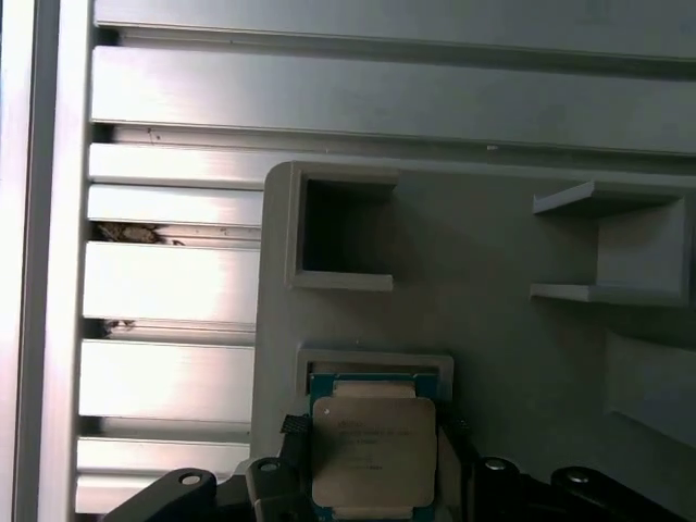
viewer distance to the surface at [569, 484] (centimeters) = 10
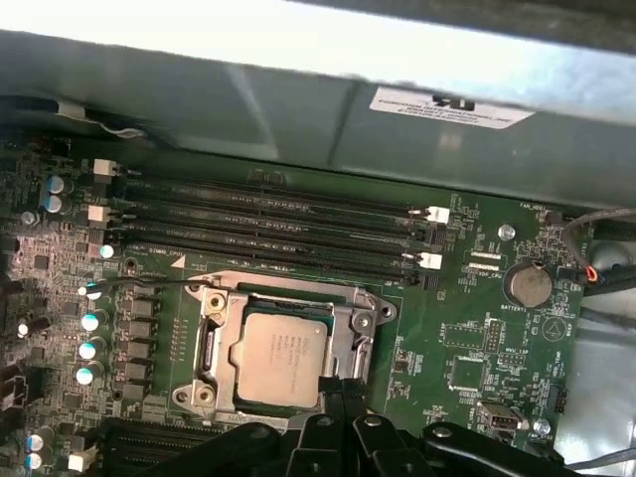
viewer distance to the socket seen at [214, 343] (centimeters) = 19
